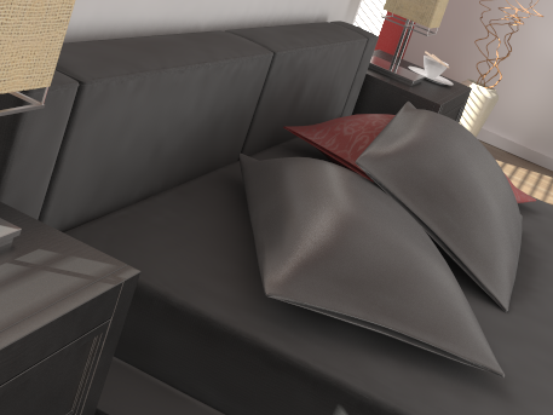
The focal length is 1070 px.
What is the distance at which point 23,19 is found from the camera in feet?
3.90

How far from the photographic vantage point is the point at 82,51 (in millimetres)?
1805

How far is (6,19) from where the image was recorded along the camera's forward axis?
1.16m

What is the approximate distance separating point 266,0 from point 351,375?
4.93 feet

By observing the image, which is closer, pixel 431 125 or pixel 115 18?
pixel 115 18

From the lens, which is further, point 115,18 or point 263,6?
point 263,6

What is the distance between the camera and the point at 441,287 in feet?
6.04

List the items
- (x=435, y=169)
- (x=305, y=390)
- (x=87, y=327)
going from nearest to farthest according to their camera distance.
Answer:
(x=87, y=327) < (x=305, y=390) < (x=435, y=169)

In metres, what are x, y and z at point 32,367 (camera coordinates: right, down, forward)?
(-0.28, 0.18, 1.24)

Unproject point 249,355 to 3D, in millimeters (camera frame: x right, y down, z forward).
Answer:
(-40, 223, 1651)

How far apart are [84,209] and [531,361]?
0.85 m

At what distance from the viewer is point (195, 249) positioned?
6.24ft

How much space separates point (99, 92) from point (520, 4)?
4.11 m

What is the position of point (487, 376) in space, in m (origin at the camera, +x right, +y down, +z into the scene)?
(0.36, 0.29, 1.83)

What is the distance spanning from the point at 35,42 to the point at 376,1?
378 cm

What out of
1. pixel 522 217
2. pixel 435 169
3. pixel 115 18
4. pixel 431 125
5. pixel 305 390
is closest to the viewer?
pixel 305 390

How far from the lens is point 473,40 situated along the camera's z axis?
5544 millimetres

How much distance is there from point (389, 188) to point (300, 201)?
1.02 ft

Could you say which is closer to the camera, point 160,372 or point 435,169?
point 160,372

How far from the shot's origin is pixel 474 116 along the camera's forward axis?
5139 mm

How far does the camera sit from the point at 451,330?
1.79 meters

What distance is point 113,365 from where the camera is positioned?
1.69 meters

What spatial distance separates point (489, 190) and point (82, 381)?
1212 mm
